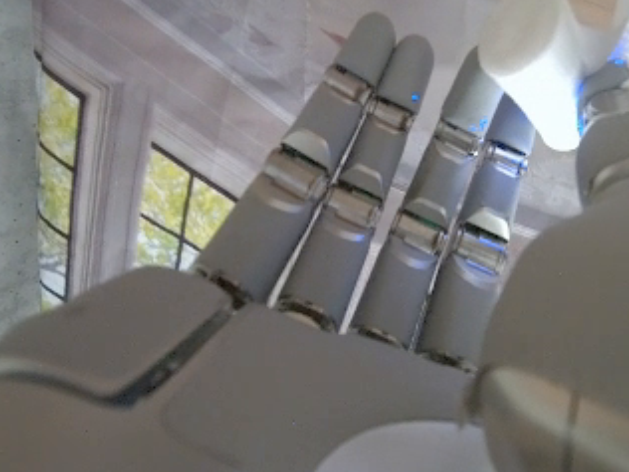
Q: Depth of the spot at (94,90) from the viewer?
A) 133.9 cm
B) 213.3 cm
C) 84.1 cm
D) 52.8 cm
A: D) 52.8 cm
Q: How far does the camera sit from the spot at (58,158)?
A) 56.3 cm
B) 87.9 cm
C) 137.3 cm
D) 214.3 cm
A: A) 56.3 cm
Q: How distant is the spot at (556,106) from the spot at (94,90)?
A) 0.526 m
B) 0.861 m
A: A) 0.526 m
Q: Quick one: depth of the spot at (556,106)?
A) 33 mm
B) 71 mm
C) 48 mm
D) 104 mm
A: D) 104 mm
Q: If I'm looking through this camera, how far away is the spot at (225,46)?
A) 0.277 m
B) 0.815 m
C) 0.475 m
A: C) 0.475 m
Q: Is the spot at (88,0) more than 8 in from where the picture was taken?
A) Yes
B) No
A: A) Yes
